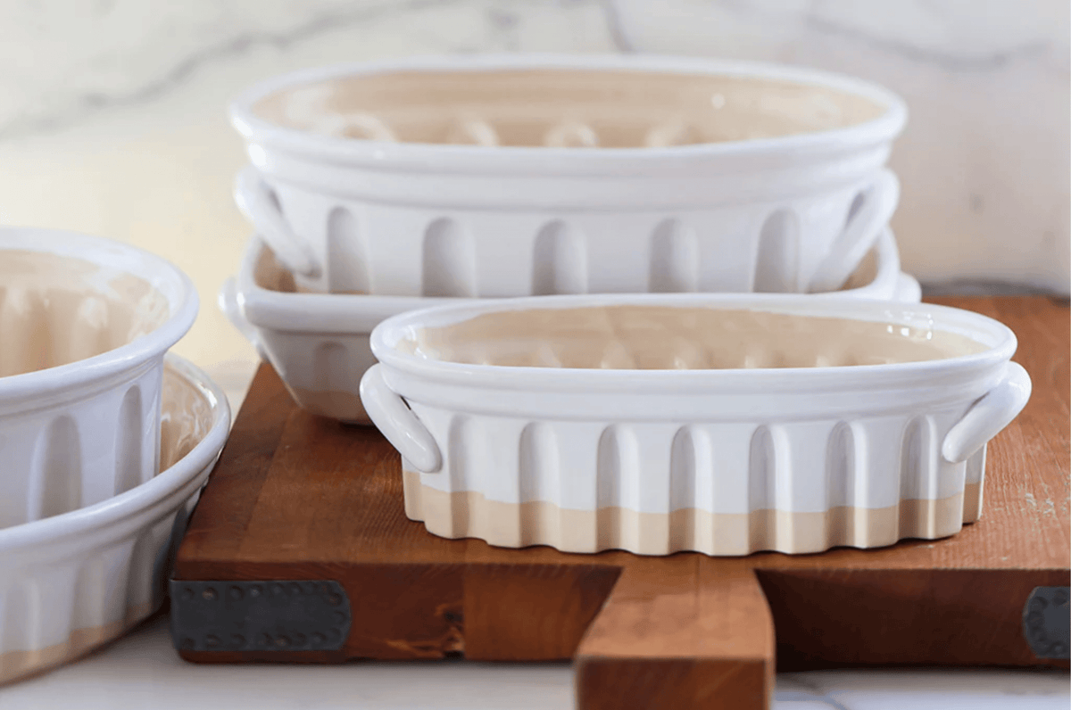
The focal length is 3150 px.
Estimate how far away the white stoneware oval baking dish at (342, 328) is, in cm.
145.4
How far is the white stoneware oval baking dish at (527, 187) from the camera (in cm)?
143.1
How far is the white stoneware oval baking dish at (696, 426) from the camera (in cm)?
131.2
